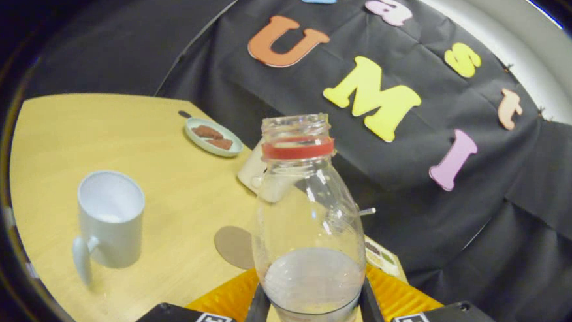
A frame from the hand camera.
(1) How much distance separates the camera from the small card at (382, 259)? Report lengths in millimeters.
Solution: Around 544 millimeters.
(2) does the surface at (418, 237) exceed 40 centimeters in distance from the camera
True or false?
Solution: true
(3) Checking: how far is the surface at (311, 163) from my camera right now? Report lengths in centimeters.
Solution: Around 8.9 centimeters.
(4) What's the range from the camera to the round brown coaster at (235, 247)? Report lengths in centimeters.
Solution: Estimated at 34.7 centimeters.
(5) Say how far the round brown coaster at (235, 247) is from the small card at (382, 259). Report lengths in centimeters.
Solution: Straight line: 46.7 centimeters.
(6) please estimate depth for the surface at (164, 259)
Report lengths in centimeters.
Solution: Looks like 25.0 centimeters.
